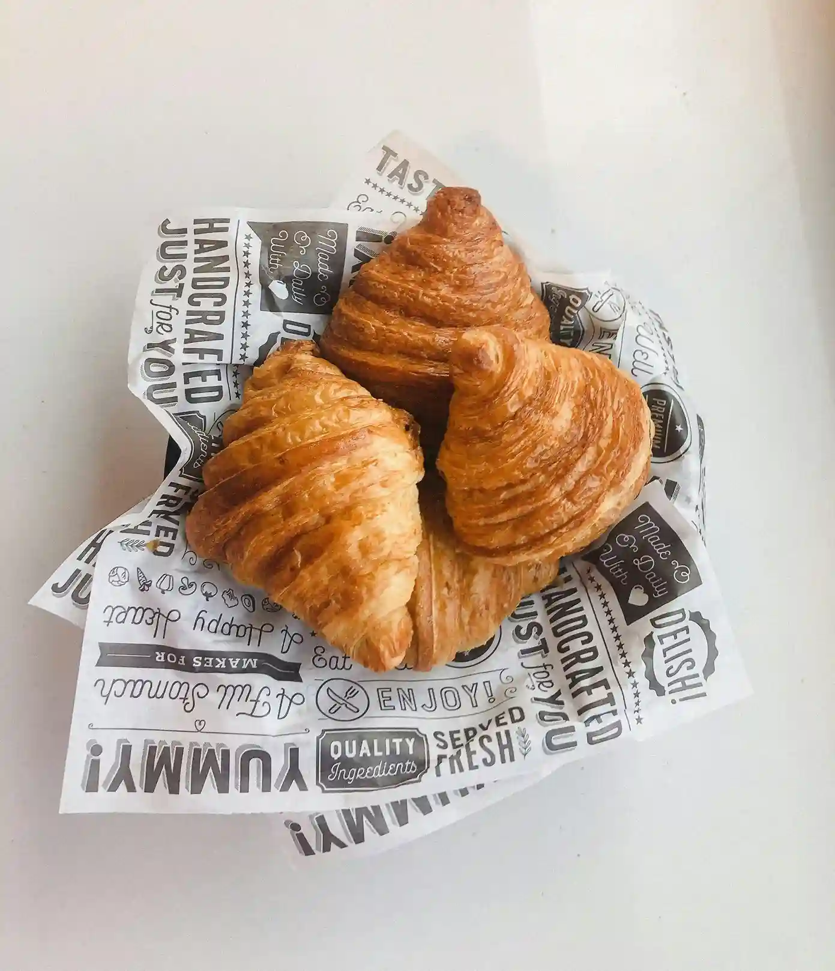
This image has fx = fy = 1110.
the croissant at (319, 504) how wide
Give it in mm. Return JSON.
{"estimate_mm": 99}
Tell me how far into the scene the croissant at (319, 504) sits, measured from the camera. Give it in mm. Return JSON.
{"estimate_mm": 447}
